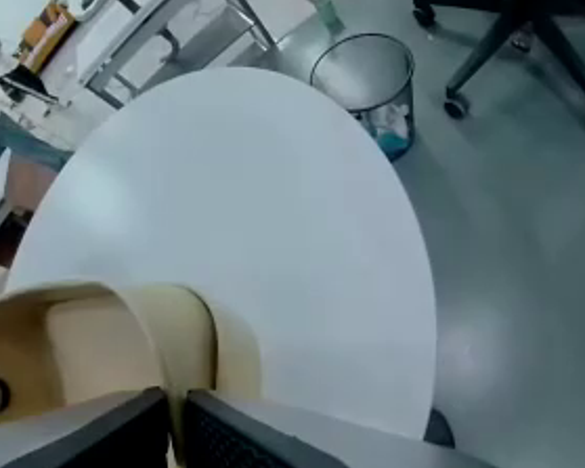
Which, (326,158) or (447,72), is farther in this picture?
(447,72)

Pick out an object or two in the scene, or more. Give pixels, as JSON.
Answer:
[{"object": "held container", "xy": [101, 332]}]

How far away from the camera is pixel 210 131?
0.242 metres

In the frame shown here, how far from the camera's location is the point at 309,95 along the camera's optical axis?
0.205m

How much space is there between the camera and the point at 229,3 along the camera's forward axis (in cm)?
127.4

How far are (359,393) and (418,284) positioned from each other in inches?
2.12

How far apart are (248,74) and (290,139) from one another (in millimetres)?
80

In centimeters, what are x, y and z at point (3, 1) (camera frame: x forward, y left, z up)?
(300.9, 427.7, 399.5)

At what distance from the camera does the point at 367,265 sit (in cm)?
15.7

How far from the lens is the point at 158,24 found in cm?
95.6

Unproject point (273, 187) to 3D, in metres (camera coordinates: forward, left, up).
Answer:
(0.198, 0.011, 0.028)

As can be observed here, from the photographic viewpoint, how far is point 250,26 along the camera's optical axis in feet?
3.773

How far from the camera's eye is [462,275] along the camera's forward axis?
0.710m

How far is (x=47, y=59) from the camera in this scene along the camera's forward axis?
12.957 ft

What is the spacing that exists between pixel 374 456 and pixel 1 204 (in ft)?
5.622

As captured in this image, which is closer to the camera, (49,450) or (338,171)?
(49,450)

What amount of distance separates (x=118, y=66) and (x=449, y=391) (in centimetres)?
140.2

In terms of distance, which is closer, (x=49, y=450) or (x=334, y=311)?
(x=49, y=450)
